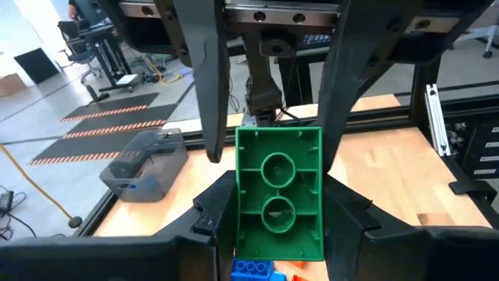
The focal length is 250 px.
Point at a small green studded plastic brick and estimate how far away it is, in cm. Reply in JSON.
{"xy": [279, 151], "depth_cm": 9.7}
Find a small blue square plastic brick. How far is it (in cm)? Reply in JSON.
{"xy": [248, 268], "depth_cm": 37.7}
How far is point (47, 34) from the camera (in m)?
4.497
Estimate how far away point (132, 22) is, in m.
0.140
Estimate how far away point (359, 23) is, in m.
0.102
